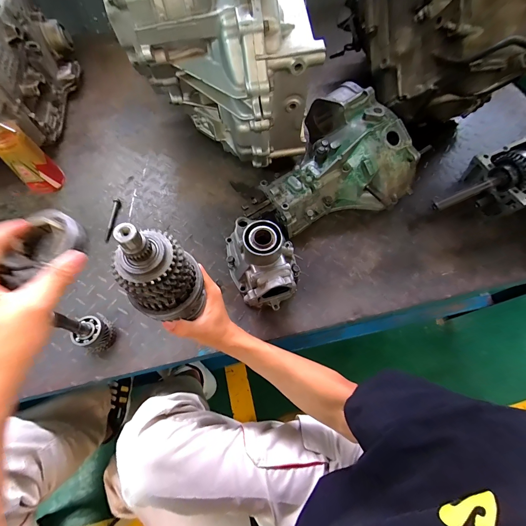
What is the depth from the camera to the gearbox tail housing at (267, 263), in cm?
50.4
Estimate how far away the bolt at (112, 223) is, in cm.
60.6
